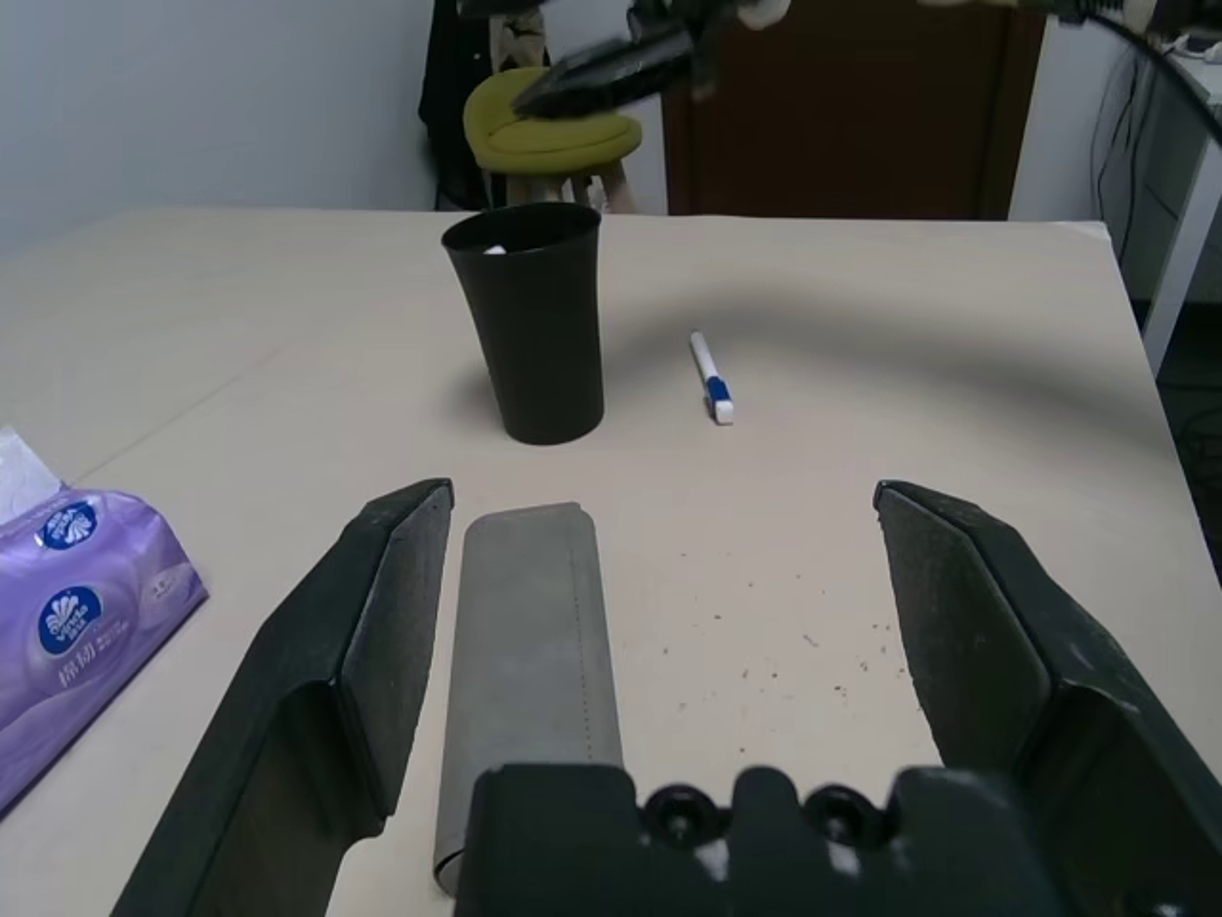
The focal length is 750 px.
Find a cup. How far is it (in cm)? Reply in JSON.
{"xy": [531, 295], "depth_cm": 36.0}
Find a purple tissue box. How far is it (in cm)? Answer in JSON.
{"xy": [100, 583], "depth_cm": 28.7}
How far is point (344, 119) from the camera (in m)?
1.95
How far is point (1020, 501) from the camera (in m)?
0.34
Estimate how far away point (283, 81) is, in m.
1.76
